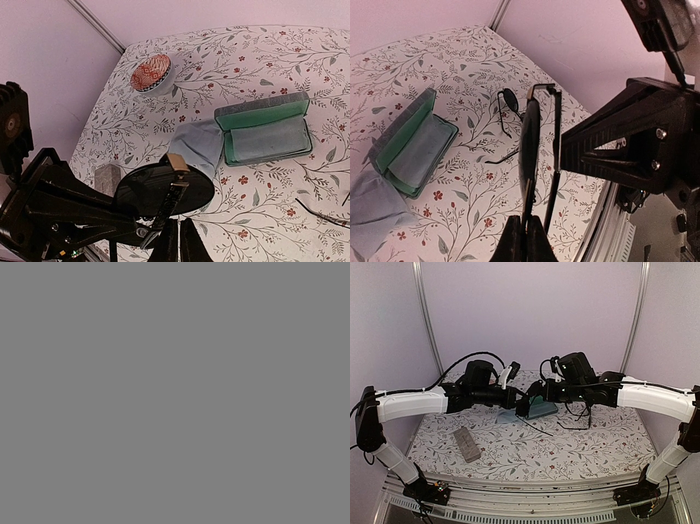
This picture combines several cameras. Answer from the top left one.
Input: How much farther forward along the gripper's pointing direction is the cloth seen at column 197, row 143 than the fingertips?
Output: 0.272 m
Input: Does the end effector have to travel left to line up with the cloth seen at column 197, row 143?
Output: no
